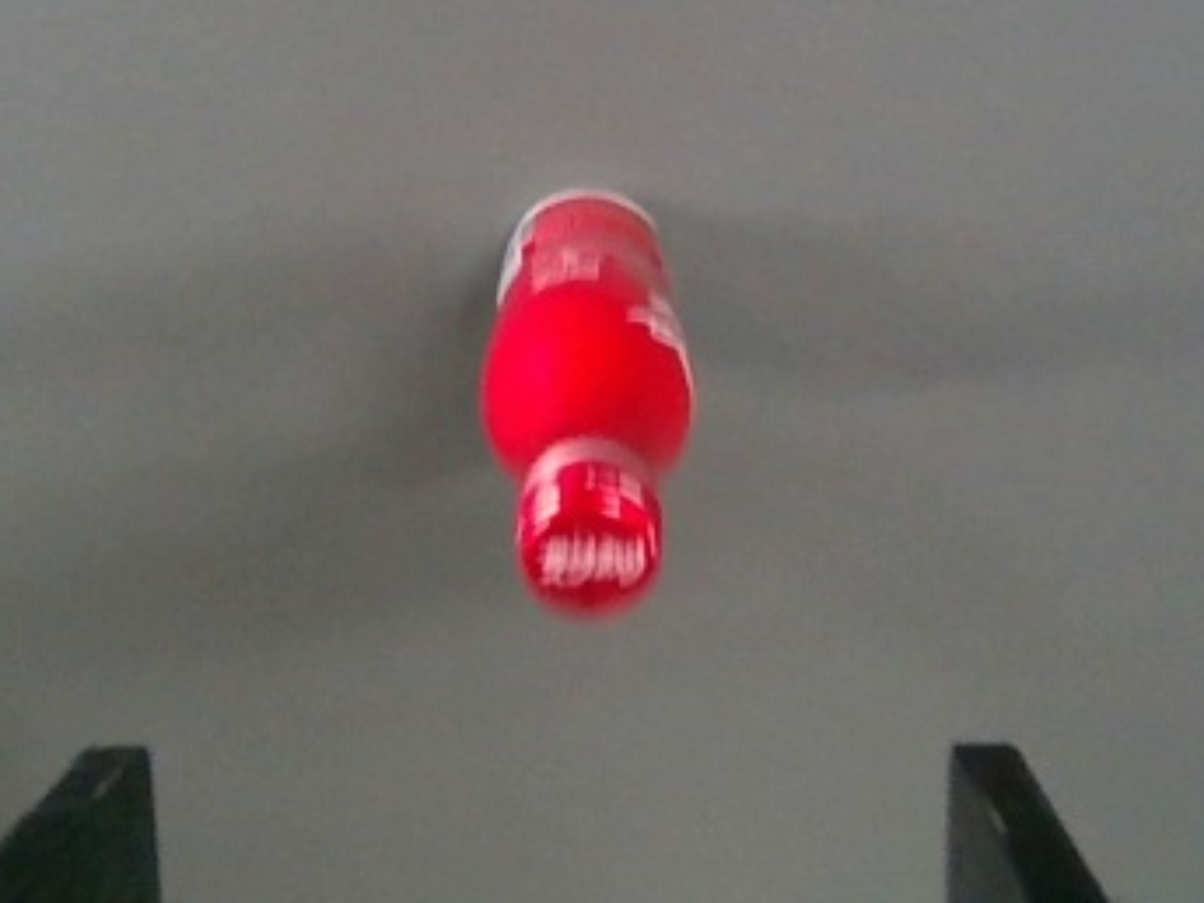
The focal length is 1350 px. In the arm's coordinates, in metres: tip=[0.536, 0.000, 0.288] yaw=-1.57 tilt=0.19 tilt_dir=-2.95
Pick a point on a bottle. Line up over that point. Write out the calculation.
Bottle: at (589, 393)
Where the gripper would land: (554, 317)
Gap right in the picture ~ 0.008 m
Gap up in the picture ~ -0.007 m
Picture right, in the arm's axes = (cos(yaw), sin(yaw)) = (cos(-1.57), sin(-1.57)) = (0.001, -1.000)
Picture up, in the arm's axes = (-sin(yaw), cos(yaw)) = (1.000, 0.001)
Move = gap right * picture right + gap up * picture up = 0.008 * (0.001, -1.000) + (-0.007) * (1.000, 0.001) = (-0.007, -0.008) m
Goal = tip + move = (0.536, 0.000) + (-0.007, -0.008) = (0.529, -0.008) m
Distance to move = sqrt((-0.007)**2 + (-0.008)**2) = 0.011 m
Lined up before moving (within 0.02 m)? 0.011 < 0.02, so yes
